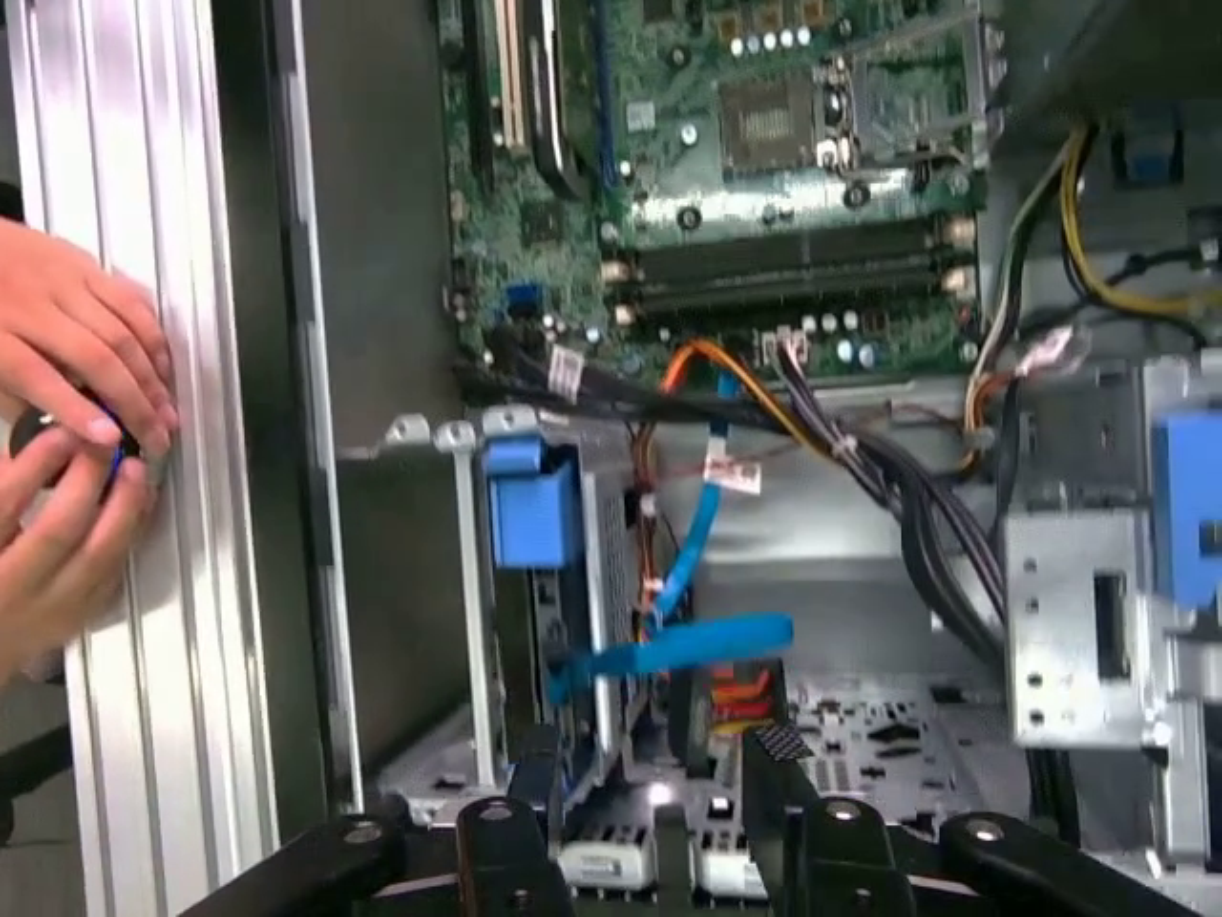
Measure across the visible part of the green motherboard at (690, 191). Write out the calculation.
True size ≈ 24.9 cm
Edges: (451, 191), (984, 191)
Size in pixels = 984 - 451 = 533 px
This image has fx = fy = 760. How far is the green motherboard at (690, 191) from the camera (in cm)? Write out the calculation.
Depth = focal length × true size / size in pixels = 760 × 24.9 / 533 = 35.5 cm
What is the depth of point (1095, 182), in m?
0.322
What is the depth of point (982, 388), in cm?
31.1
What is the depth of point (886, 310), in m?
0.334
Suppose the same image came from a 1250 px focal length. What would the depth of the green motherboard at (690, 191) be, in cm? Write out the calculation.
Depth = focal length × true size / size in pixels = 1250 × 24.9 / 533 = 58.4 cm
